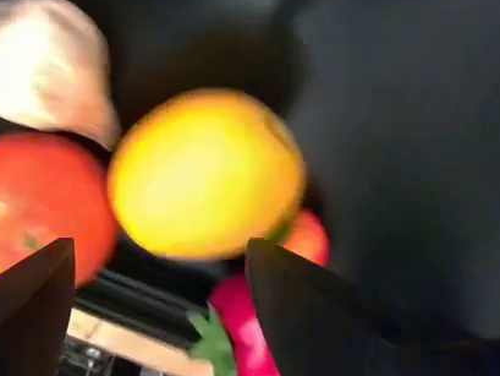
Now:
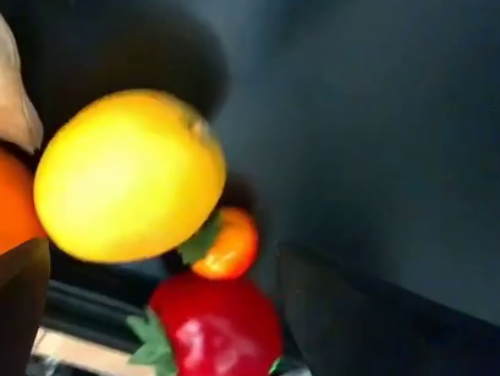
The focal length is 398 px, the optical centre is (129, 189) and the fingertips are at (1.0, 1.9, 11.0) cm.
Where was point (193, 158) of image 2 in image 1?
[273, 161]
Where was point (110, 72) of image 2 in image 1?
[188, 72]
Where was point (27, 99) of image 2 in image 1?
[110, 100]
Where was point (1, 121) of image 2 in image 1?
[86, 120]
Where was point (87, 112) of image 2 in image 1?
[167, 112]
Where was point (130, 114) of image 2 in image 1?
[211, 116]
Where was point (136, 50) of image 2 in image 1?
[215, 52]
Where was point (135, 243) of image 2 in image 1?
[206, 240]
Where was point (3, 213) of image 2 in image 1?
[82, 207]
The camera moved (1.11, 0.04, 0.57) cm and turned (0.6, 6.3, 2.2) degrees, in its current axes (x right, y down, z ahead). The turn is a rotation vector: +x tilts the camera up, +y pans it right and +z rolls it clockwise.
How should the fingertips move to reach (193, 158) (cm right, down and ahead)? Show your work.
Same point in image 1: (273, 161)
Lens distortion: small
Corrected for the turn = (273, 161) rotated by (-0.6, -6.3, -2.2) degrees = (224, 162)
Shift in x = 224 - 193 = 31 px
Pixels from centre = 224 - 129 = 95 px
Depth = (focal length × move right - pixels from centre × move ahead) / shift = (398 × 1.11 - 95 × 0.57) / 31 = (441.78 - 54.15) / 31 = 387.63 / 31 = 12.5 cm
Right of the camera = (x - centre x) × depth / focal length = (193 - 129) × 12.5 / 398 = 2.0 cm
Down from the camera = (y - centre y) × depth / focal length = (158 - 189) × 12.5 / 398 = -1.0 cm
Offset = (right, down, depth) - fingertips = (2.0, -1.0, 12.5) - (1.0, 1.9, 11.0) = (1.0, -2.9, 1.5) cm
Is that point where the fingertips would close? no
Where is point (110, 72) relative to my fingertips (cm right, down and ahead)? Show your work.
Same point in image 1: (188, 72)
Lens distortion: small
Corrected for the turn = (188, 72) rotated by (-0.6, -6.3, -2.2) degrees = (139, 76)
Shift in x = 139 - 110 = 29 px
Pixels from centre = 139 - 129 = 10 px
Depth = (focal length × move right - pixels from centre × move ahead) / shift = (398 × 1.11 - 10 × 0.57) / 29 = (441.78 - 5.7) / 29 = 436.08 / 29 = 15.0 cm
Right of the camera = (x - centre x) × depth / focal length = (110 - 129) × 15.0 / 398 = -0.7 cm
Down from the camera = (y - centre y) × depth / focal length = (72 - 189) × 15.0 / 398 = -4.4 cm
Offset = (right, down, depth) - fingertips = (-0.7, -4.4, 15.0) - (1.0, 1.9, 11.0) = (-1.7, -6.3, 4.0) cm
Is that point where the fingertips would close? no
